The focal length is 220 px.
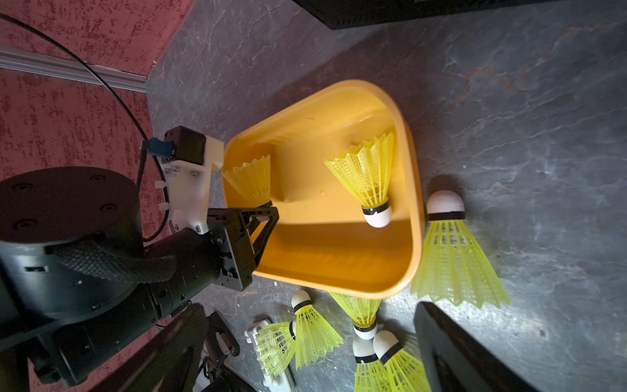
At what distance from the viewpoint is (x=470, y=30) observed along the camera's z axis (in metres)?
0.17

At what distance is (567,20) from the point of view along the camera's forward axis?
5.49 inches

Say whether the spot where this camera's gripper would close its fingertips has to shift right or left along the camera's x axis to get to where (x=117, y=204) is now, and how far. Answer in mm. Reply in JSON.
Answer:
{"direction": "left", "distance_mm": 105}

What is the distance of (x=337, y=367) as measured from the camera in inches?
11.75

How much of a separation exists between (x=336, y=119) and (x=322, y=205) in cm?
9.9

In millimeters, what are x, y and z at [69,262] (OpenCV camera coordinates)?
(-112, 31, 102)

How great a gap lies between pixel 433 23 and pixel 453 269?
185 millimetres

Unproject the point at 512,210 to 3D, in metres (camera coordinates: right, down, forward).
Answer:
(0.154, 0.013, 0.166)

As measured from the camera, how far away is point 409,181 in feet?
0.49

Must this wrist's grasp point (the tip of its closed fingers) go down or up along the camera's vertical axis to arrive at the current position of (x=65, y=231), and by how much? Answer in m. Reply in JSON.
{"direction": "up", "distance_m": 0.034}

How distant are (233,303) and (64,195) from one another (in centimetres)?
41.2

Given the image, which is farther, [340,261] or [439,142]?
[340,261]

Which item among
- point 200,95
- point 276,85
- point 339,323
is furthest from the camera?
point 200,95

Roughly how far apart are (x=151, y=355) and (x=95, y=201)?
0.303ft

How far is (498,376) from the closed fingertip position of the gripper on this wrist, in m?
0.06

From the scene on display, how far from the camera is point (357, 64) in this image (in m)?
0.23

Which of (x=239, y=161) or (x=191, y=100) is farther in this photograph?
(x=191, y=100)

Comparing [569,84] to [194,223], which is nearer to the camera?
[569,84]

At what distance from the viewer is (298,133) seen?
269 millimetres

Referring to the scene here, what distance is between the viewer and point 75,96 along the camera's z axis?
584 millimetres

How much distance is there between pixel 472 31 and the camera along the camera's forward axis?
16.9 centimetres

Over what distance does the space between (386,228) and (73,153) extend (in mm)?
785

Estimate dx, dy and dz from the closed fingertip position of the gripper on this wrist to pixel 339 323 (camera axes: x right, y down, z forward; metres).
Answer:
(0.039, 0.109, 0.192)

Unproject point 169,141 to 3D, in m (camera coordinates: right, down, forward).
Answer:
(-0.128, -0.043, 0.203)

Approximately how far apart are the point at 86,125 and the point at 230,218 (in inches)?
26.95

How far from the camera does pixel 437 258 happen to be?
16.4cm

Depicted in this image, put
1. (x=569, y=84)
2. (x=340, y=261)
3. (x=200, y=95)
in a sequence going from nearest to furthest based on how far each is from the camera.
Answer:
(x=569, y=84) → (x=340, y=261) → (x=200, y=95)
